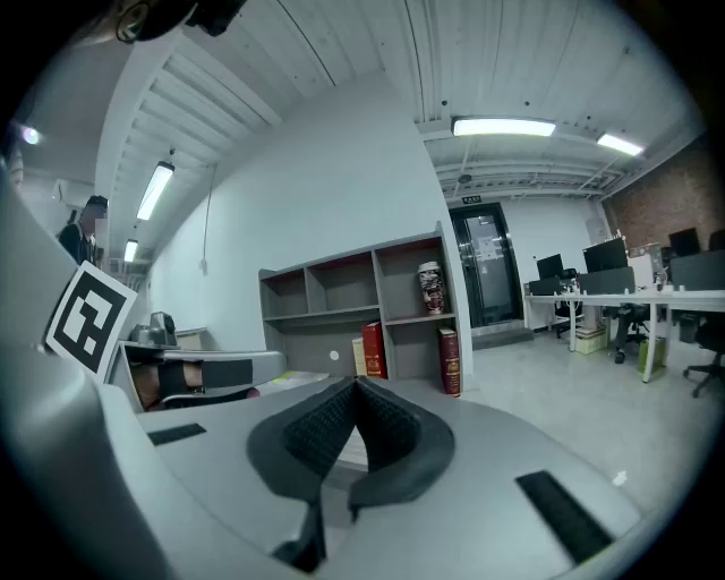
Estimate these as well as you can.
Operator: Looking at this photo, what's the depth of the surface at (475,350)? Answer in a sentence.
Robot: That's 238 cm.
Operator: What's the distance from my viewpoint to the surface at (517,271)? Tell me briefly.
Robot: Depth: 237 cm.
Operator: Tell me: the surface at (344,171) or the surface at (253,186), which is nearer the camera? Tell me briefly.
Robot: the surface at (344,171)
Operator: Is the surface at (450,194) more than 100 cm from where the picture was taken?
Robot: yes
Operator: what depth is the surface at (505,295) at
Answer in a sentence.
Robot: I'd estimate 248 cm.
Operator: Estimate, in the real 3D scene, the distance from the surface at (253,186) to the surface at (450,194). Tell me briefly.
Robot: About 293 cm, straight-line.
